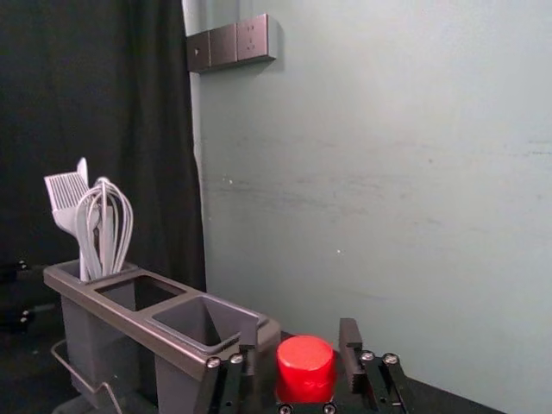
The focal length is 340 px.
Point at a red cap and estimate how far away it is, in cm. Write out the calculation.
Position in the image: (294, 385)
Endpoints: (279, 369), (334, 369)
Span in pixels = 334 − 279 = 55 px
Physical span ≈ 2.3 cm
Distance = focal length × physical span ÷ span in pixels = 340 × 2.3 ÷ 55 = 14.2 cm
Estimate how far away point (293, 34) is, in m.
0.751
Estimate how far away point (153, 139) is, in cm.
90.1
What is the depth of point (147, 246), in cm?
94.9
